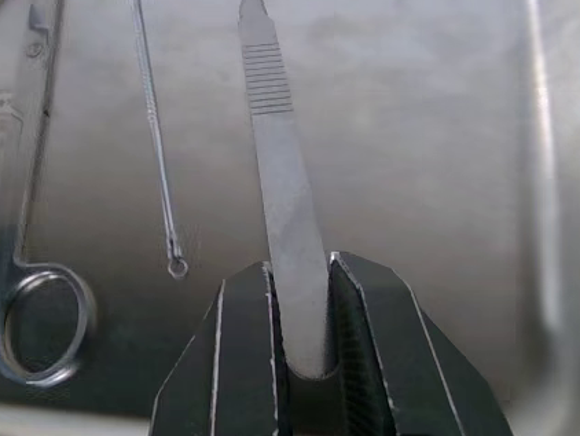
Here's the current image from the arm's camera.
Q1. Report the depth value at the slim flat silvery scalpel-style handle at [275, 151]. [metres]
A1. 0.107 metres or so.

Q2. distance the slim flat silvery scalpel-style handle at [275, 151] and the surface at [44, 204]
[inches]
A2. Around 2.3 inches, point to point.

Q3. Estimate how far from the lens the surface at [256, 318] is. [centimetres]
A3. Roughly 7.4 centimetres.

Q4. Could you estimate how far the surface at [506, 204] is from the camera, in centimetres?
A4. Around 11.9 centimetres.

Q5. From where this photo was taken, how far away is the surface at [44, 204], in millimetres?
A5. Around 124 millimetres.

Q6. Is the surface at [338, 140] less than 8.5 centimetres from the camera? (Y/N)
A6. N.

